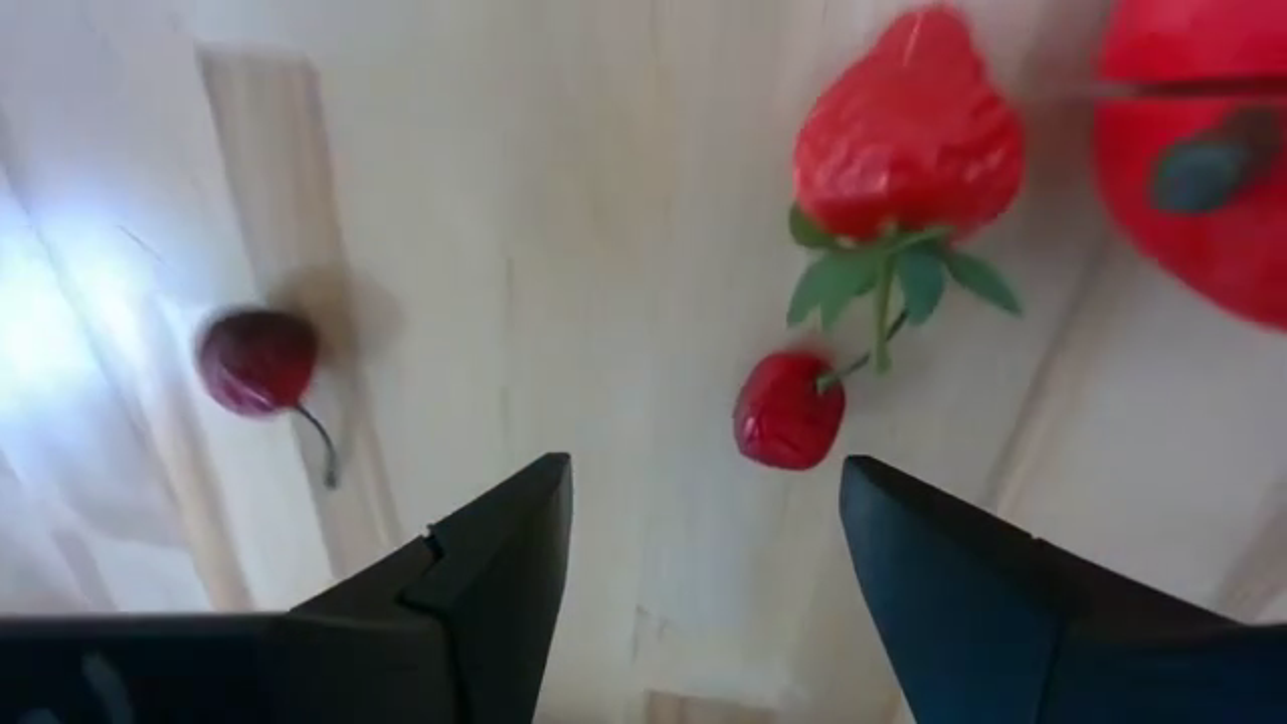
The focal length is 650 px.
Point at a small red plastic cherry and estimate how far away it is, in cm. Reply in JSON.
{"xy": [785, 409], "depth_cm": 12.4}
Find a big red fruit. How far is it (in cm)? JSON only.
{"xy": [1207, 161], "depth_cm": 6.9}
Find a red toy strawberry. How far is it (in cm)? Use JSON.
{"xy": [905, 129], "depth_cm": 8.5}
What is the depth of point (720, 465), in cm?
15.0
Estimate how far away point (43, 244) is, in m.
0.142
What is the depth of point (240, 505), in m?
0.176
